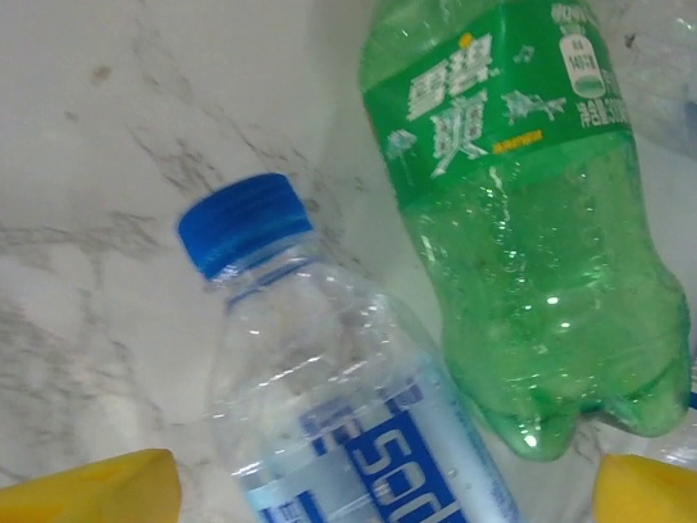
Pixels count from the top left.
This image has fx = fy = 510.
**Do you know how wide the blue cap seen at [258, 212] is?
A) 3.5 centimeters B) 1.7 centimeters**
B) 1.7 centimeters

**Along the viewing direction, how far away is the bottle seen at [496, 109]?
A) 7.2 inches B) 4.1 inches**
B) 4.1 inches

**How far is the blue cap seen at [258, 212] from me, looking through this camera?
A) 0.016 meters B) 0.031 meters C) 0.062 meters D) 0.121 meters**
D) 0.121 meters

